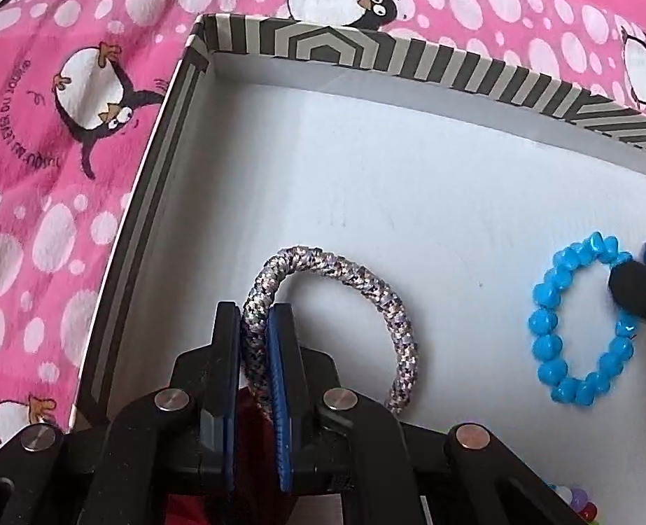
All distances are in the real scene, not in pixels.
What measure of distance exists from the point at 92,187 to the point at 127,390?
0.238ft

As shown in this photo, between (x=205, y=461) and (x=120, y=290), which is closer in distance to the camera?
(x=205, y=461)

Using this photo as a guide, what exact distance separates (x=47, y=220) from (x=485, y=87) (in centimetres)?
16.6

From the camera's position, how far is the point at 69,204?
0.13m

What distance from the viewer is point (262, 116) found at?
0.15 m

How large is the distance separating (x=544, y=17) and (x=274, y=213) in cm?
17.6

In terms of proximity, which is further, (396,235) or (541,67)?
(541,67)

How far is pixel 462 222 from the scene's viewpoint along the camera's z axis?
150 millimetres

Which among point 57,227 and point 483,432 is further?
point 57,227

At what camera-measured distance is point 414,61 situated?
0.14m

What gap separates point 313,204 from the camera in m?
0.14

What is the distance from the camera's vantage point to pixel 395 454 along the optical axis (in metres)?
0.07

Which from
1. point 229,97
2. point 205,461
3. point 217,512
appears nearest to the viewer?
point 205,461

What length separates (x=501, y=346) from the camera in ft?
0.46

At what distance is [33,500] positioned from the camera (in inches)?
1.90

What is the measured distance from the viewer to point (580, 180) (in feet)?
0.54

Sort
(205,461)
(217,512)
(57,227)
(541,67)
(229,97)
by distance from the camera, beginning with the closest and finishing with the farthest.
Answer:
(205,461), (217,512), (57,227), (229,97), (541,67)

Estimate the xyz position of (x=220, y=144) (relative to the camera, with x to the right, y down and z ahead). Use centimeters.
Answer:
(-3.5, -4.1, 14.4)

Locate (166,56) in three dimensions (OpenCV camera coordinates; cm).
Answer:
(-6.2, -8.4, 15.2)

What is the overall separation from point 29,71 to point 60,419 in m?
0.14

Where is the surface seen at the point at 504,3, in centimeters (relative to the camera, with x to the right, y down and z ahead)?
(9.7, -12.4, 17.5)

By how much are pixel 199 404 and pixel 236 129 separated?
0.334 ft

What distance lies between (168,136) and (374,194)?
0.07m
